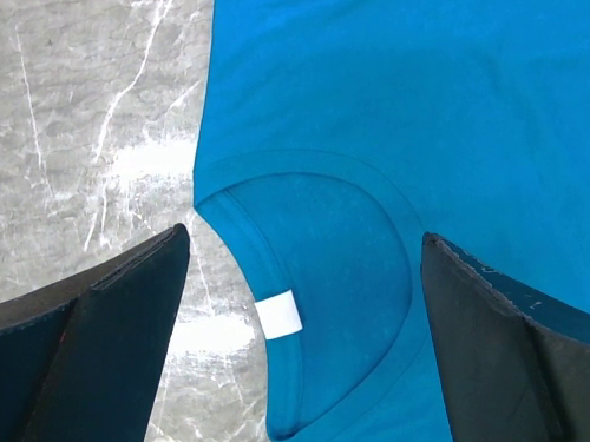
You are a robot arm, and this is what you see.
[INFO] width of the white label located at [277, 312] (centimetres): 2.4
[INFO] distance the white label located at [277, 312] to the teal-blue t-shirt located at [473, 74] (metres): 0.196
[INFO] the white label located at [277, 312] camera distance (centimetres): 28.2
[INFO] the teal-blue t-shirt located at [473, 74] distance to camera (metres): 0.299
